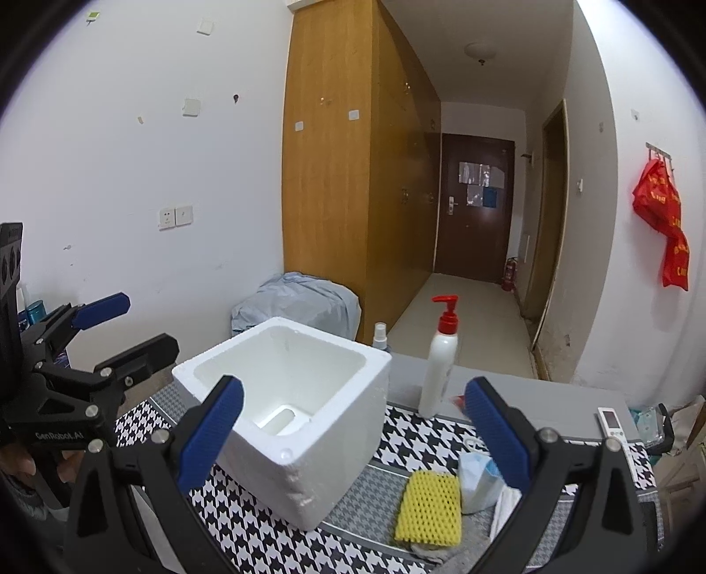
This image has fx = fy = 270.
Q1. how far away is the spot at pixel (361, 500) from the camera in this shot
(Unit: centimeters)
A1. 26.5 centimeters

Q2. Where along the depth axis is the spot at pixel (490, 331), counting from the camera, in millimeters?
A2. 2205 millimeters

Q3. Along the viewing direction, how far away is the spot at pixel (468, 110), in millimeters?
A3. 2803 millimeters

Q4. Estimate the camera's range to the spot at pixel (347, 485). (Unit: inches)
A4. 10.5 inches

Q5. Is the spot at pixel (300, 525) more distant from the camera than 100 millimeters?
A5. Yes

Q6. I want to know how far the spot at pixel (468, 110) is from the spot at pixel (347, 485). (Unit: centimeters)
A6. 412.6 centimeters

